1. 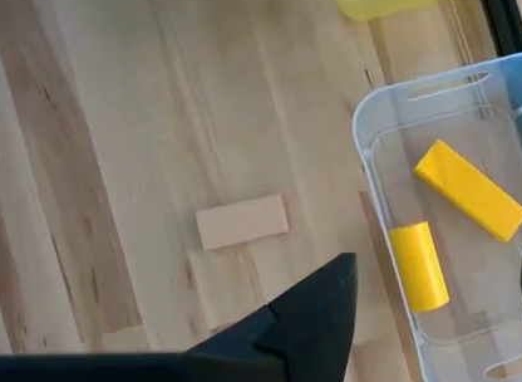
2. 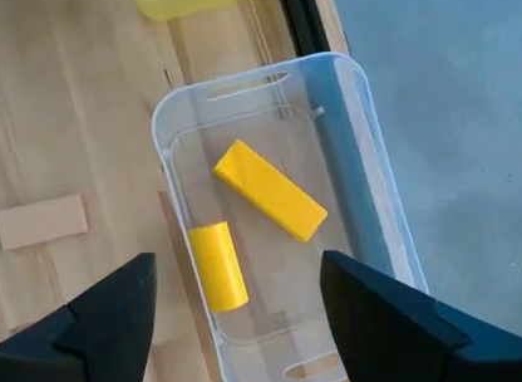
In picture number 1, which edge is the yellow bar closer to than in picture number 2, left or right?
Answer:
right
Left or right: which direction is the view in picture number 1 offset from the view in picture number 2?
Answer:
left
